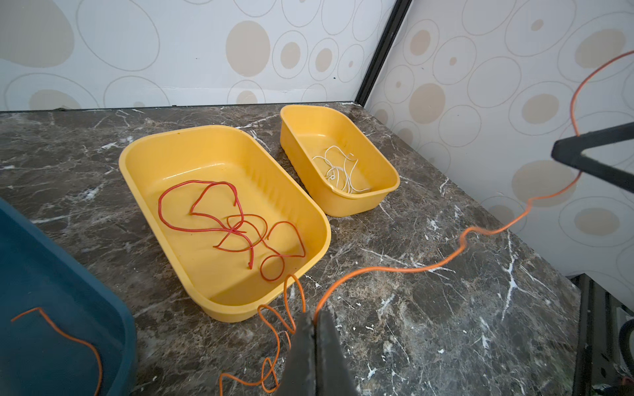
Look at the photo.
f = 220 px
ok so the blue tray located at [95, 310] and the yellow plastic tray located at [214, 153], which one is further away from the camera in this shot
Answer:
The yellow plastic tray
